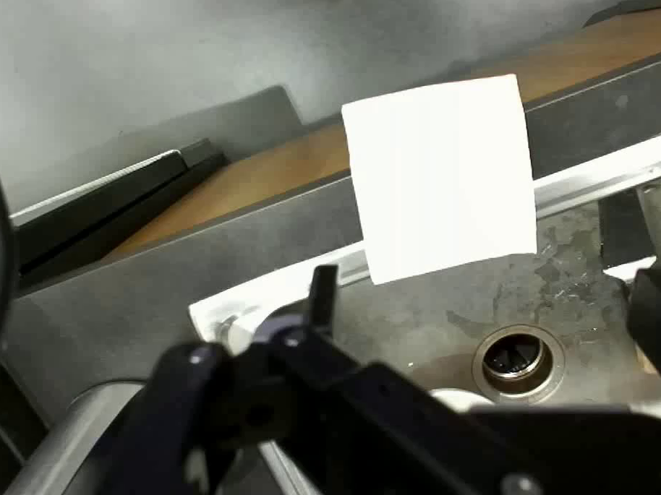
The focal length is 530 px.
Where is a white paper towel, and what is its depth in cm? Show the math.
Position in the image: (436, 134)
Edges: (427, 86), (459, 263)
Apparent span = √((459 − 427)² + (263 − 86)²) = 180 px
Physical span ≈ 15.0 cm
Depth = focal length × physical span ÷ apparent span = 530 × 15.0 ÷ 180 = 44.2 cm
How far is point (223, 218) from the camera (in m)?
0.452
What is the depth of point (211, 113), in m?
1.218
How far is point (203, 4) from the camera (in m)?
1.142
